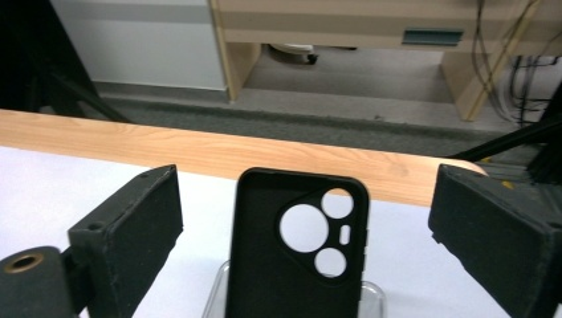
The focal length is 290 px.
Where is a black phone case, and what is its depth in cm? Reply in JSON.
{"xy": [277, 285], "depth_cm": 17.3}
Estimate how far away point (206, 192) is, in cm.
31.9
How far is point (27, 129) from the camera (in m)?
0.45
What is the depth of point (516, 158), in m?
1.17
